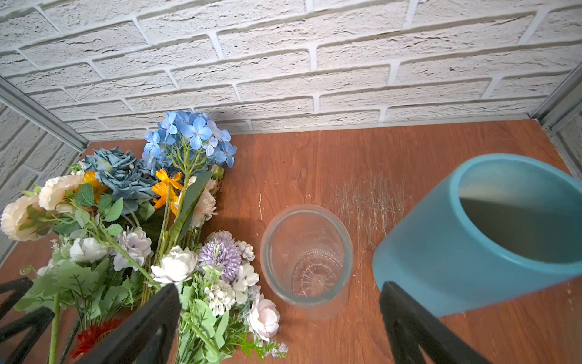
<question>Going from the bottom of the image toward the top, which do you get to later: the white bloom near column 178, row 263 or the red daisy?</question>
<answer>The white bloom.</answer>
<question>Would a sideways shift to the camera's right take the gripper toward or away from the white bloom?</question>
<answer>Away from.</answer>
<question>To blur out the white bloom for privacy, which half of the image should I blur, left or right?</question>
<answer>Left.</answer>
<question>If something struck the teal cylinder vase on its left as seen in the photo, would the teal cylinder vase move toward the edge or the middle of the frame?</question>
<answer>The edge.</answer>
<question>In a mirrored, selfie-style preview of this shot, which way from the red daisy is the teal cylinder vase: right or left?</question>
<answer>Left.</answer>
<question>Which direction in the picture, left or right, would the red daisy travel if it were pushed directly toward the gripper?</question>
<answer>Right.</answer>
